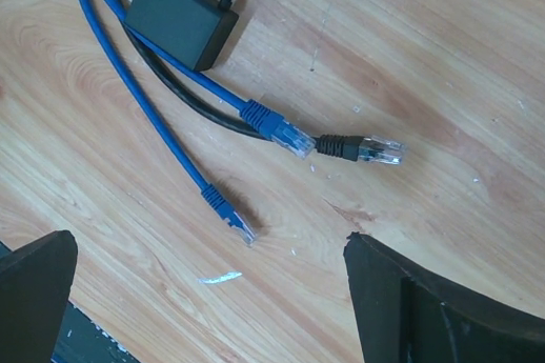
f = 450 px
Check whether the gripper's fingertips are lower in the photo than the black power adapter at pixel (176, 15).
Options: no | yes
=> yes
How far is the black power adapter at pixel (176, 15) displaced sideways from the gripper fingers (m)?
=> Left by 0.018 meters
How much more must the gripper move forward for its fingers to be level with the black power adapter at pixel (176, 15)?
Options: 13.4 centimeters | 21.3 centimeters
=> 13.4 centimeters
